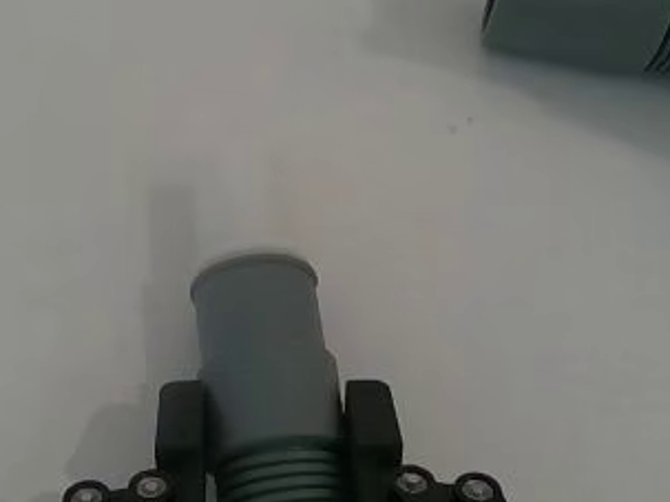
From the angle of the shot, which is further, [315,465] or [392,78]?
[392,78]

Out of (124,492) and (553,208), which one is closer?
(124,492)

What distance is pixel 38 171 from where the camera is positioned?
167 mm

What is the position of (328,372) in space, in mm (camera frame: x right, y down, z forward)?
(-1, 22, 153)

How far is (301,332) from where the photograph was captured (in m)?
0.153

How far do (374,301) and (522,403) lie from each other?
0.113ft

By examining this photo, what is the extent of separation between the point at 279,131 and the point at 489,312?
58mm

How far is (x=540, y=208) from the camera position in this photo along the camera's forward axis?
0.195m

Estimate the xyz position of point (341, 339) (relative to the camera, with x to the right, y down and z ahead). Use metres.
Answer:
(0.001, 0.017, 0.167)

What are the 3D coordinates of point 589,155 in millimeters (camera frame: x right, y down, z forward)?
(57, -21, 207)

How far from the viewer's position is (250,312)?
0.499 ft

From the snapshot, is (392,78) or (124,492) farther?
(392,78)

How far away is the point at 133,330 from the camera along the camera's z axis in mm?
156

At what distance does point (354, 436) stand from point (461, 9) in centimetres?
11.9

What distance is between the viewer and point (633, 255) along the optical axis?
0.643 ft

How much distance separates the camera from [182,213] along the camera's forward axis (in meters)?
0.171

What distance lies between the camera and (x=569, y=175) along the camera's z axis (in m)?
0.202

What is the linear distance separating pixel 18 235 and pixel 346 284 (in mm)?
64

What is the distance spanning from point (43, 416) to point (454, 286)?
8.5 cm

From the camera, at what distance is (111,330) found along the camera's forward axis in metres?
0.155

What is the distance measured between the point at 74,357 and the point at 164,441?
0.082 feet
